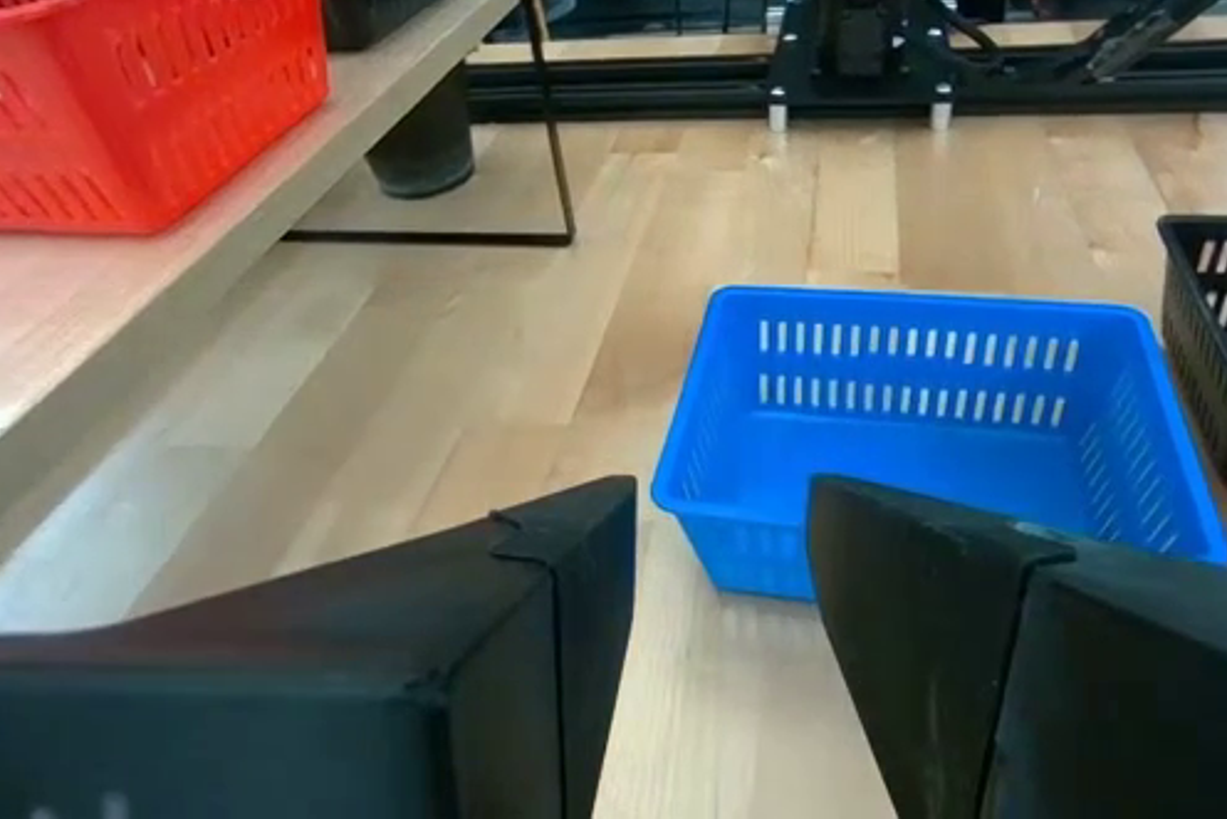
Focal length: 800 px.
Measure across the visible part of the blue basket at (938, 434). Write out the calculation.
Real size ~ 16.0 cm
Edge pixels: (665, 439), (1199, 456)
Size in the image = sqrt((1199 - 665)**2 + (456 - 439)**2) = 534 px
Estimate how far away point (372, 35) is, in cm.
30.6
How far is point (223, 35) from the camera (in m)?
0.216
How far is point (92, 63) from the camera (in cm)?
17.9
